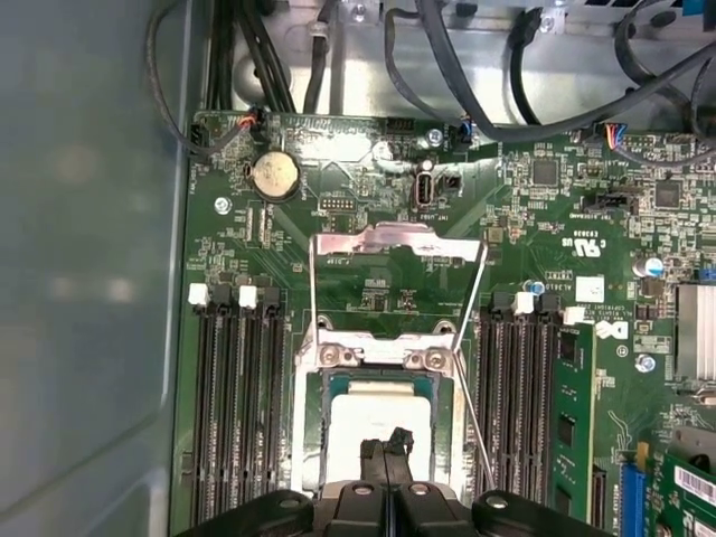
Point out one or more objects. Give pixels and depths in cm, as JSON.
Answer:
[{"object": "raised metal load plate", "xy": [394, 255], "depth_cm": 20.1}, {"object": "cpu", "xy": [369, 412], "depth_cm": 19.0}, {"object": "case wall", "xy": [88, 257], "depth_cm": 13.0}]

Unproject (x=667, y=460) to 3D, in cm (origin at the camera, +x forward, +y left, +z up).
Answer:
(17.7, -12.5, -7.5)

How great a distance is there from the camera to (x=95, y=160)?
0.131 metres

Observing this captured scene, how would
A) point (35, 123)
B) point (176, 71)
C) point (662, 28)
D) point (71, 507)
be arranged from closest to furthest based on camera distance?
point (35, 123), point (71, 507), point (176, 71), point (662, 28)

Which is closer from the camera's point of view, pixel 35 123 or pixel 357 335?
pixel 35 123

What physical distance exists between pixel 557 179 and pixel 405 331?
100 mm

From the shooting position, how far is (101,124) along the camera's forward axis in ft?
0.437

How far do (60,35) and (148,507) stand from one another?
0.571ft

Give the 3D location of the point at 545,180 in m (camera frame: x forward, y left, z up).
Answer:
(0.204, -0.087, 0.043)

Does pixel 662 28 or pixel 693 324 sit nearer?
pixel 693 324

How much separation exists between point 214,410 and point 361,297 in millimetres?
83

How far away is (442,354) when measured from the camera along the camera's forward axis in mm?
196

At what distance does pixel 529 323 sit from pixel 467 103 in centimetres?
9.8

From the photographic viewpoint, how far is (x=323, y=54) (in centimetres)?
21.8

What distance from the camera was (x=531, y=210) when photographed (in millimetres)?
203

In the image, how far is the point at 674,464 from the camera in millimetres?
173

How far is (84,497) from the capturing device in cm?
13.4

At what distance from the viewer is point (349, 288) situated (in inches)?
7.88
